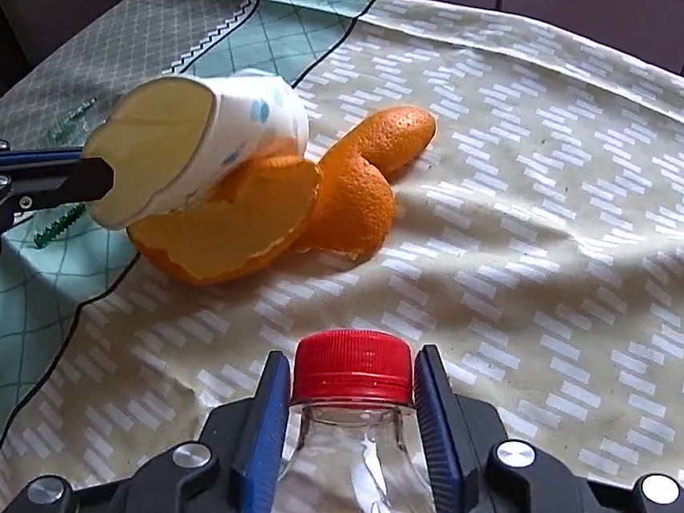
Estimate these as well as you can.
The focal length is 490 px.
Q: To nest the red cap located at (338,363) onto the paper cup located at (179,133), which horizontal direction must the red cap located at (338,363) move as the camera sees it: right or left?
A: left
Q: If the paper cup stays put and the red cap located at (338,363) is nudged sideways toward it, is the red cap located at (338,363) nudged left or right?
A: left
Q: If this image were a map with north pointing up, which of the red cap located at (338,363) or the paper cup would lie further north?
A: the paper cup
